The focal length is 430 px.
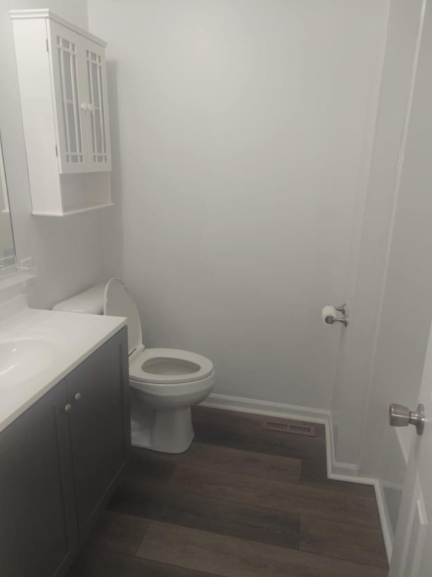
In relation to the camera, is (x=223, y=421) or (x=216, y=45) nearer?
(x=216, y=45)

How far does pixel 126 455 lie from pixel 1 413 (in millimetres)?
975

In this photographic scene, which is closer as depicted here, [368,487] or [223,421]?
[368,487]

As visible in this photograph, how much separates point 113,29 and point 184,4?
41cm

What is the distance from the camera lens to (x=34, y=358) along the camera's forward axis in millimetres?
1605

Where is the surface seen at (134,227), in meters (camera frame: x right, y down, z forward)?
(-0.48, -0.36, 2.56)

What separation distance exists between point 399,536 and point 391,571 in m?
0.14

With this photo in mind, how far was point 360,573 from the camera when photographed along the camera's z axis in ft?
5.56

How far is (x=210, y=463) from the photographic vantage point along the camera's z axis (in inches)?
89.4

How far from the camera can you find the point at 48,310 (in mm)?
2078

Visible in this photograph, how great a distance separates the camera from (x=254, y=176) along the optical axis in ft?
7.67

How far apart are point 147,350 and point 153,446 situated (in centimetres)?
52

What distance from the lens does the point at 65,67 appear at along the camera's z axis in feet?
6.08

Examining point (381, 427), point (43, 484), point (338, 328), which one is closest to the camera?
point (43, 484)

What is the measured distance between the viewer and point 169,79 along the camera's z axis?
7.51 ft

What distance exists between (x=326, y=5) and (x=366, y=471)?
2.26 metres

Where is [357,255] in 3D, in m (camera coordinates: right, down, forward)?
(0.66, -0.15, 2.02)

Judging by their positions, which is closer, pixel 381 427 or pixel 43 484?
pixel 43 484

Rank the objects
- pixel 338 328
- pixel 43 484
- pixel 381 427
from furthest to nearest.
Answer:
pixel 338 328
pixel 381 427
pixel 43 484

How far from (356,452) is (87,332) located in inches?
56.9

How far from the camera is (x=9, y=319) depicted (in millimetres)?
1819

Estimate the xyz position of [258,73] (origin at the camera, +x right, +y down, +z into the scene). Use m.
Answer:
(0.21, -1.09, 2.19)

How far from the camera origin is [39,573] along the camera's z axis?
53.2 inches
